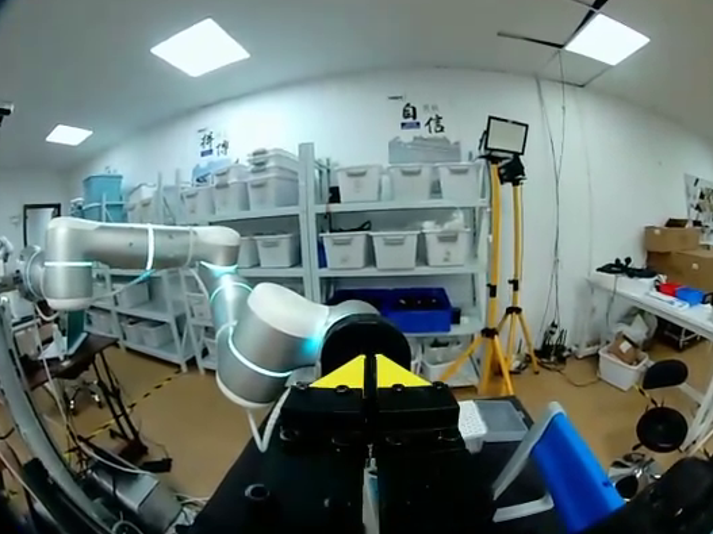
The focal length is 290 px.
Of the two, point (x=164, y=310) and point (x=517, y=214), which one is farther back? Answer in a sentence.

Looking at point (x=164, y=310) and point (x=517, y=214), the one further back is point (x=164, y=310).

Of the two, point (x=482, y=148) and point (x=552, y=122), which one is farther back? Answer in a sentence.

Looking at point (x=482, y=148) and point (x=552, y=122), the one further back is point (x=552, y=122).

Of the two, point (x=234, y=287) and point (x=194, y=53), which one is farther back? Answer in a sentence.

Looking at point (x=234, y=287) and point (x=194, y=53), the one further back is point (x=194, y=53).

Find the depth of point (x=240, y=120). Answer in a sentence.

The photo places point (x=240, y=120) at a depth of 7.7 feet.

